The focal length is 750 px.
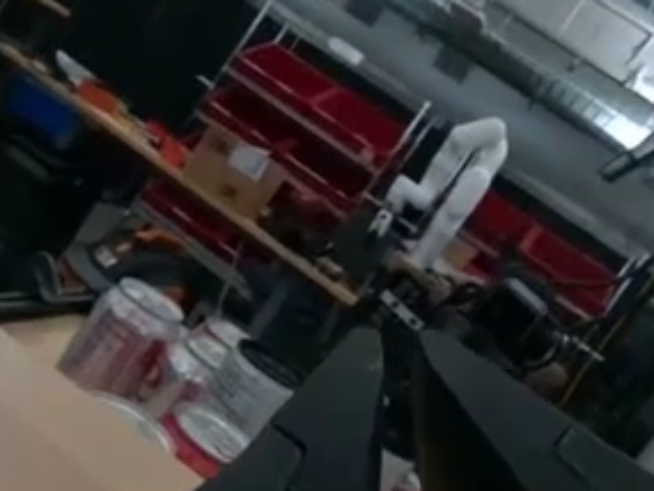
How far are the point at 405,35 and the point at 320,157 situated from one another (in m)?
1.305

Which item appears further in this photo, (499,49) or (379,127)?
(499,49)

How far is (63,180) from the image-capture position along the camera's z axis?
2.806m

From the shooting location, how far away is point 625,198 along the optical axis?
4.087m

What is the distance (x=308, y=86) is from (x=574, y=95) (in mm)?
1592

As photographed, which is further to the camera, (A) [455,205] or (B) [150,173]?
(B) [150,173]

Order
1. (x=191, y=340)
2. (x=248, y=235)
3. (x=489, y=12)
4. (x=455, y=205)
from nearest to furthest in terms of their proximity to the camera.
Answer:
1. (x=191, y=340)
2. (x=455, y=205)
3. (x=248, y=235)
4. (x=489, y=12)

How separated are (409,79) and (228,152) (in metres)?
1.738

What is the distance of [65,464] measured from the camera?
23.7 centimetres

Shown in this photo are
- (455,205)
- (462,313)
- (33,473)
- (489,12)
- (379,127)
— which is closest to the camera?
(33,473)

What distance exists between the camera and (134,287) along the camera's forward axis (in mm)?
532

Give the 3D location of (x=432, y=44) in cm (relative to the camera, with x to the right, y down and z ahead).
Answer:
(59.7, -113.5, 417.8)

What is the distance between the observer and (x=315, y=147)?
3.274 m

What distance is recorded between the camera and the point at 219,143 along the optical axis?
2.769 m

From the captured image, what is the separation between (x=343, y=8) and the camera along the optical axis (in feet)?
13.767

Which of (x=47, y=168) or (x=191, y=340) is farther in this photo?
(x=47, y=168)

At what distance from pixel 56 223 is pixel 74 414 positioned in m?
2.715

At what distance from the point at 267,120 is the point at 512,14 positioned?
155.3 centimetres

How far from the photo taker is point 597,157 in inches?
161.65

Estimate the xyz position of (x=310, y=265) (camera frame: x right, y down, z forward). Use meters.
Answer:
(-0.055, 0.066, 2.579)

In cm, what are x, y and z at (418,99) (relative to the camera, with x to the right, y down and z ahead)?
(51.6, -81.9, 415.8)

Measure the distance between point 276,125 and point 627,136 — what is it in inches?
77.13

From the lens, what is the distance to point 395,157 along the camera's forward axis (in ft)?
10.588
